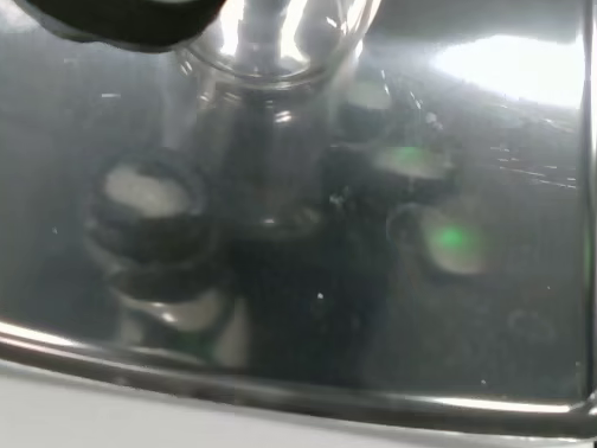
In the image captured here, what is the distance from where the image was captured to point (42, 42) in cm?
16.1

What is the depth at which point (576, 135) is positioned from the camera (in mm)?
168

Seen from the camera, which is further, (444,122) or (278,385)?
(444,122)

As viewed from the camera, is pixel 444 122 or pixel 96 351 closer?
pixel 96 351

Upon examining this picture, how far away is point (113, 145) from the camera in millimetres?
155

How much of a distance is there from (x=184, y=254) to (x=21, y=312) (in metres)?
0.032

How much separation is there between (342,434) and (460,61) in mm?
90

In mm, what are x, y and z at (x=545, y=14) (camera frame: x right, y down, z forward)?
(62, -52, 180)

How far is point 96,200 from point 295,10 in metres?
0.066

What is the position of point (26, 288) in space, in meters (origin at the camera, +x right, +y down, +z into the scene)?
(-0.052, 0.012, 0.142)

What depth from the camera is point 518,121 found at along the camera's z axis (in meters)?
0.168

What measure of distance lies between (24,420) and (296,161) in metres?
0.075

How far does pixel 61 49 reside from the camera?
16.1 centimetres

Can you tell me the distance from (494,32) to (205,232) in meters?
0.087

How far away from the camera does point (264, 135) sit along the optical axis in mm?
160

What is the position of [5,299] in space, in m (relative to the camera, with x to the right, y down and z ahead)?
(-0.056, 0.014, 0.141)

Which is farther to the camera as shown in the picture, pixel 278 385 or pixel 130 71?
pixel 130 71

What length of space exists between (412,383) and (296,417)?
24 millimetres

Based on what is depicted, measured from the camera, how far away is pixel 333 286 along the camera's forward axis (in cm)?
14.9

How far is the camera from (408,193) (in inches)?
6.23

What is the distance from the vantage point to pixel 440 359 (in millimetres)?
146
